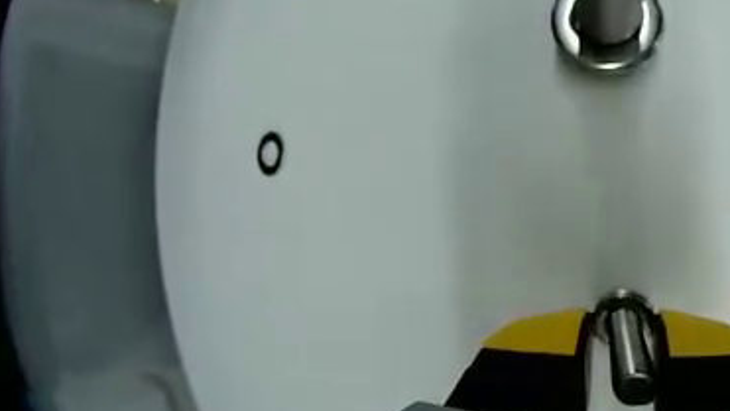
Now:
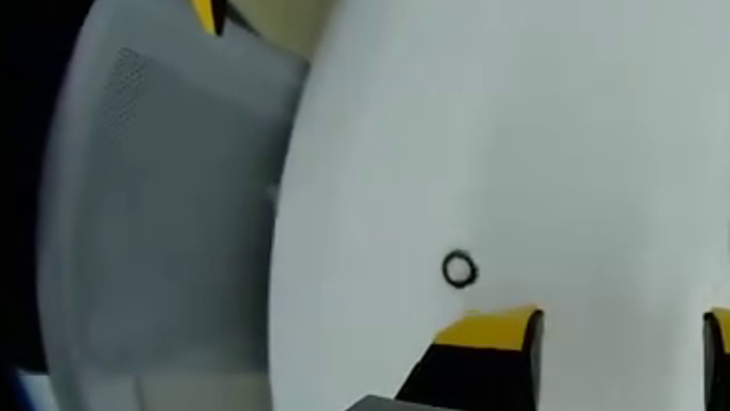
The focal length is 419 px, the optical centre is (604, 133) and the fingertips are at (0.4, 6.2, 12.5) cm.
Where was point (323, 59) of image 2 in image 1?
[184, 0]
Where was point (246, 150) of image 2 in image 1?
[127, 107]
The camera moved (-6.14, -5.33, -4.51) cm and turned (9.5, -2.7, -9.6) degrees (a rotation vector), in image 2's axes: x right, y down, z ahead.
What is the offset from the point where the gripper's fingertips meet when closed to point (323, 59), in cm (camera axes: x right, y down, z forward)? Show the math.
Match in image 1: (184, 0)
Lens distortion: too large to triangulate
Estimated depth ≈ 21.9 cm
Right of the camera ≈ -17.8 cm
Down from the camera ≈ -4.6 cm
Offset = (right, down, depth) - fingertips = (-17.8, -4.6, 21.9) - (0.4, 6.2, 12.5) = (-18.2, -10.8, 9.4) cm
Between the fingers? no
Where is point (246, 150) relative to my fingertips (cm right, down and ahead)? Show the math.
Match in image 1: (127, 107)
Lens distortion: too large to triangulate
Estimated depth ≈ 18.7 cm
Right of the camera ≈ -21.9 cm
Down from the camera ≈ 1.1 cm
Offset = (right, down, depth) - fingertips = (-21.9, 1.1, 18.7) - (0.4, 6.2, 12.5) = (-22.3, -5.1, 6.2) cm
Between the fingers? no
